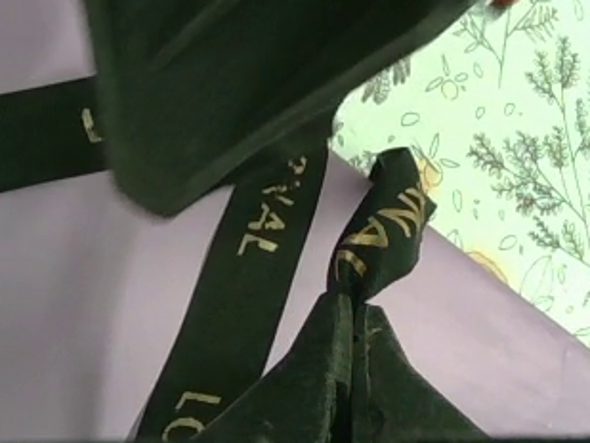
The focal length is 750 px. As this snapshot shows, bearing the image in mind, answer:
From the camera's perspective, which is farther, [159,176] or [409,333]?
[409,333]

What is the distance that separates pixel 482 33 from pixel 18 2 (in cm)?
18.7

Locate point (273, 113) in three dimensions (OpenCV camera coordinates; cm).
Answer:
(-0.3, -1.9, 13.0)

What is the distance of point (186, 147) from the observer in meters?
0.138

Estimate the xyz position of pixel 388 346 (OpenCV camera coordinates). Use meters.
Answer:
(0.014, 0.019, 0.114)

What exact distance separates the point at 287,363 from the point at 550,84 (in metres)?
0.251

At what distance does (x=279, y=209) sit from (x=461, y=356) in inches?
2.94

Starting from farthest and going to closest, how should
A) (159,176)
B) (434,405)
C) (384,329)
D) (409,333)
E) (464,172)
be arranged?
1. (464,172)
2. (409,333)
3. (159,176)
4. (384,329)
5. (434,405)

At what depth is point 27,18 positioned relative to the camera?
202 millimetres

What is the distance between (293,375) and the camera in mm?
102

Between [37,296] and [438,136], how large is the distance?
16.7cm

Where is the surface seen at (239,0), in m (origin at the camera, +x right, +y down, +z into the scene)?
(-0.009, -0.035, 0.119)

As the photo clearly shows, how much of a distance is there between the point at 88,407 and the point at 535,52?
23.6 centimetres

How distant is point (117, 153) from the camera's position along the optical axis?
141 millimetres

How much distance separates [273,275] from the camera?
0.212 metres

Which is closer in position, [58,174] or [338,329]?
[338,329]

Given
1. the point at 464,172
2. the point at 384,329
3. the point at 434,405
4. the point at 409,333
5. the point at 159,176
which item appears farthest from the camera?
the point at 464,172

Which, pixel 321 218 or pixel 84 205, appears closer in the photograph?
pixel 84 205

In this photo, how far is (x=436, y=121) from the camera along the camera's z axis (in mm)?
292

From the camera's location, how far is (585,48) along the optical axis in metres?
0.330

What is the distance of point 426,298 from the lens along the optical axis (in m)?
0.236

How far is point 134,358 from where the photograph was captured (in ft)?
0.631

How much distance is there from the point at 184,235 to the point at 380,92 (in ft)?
0.375
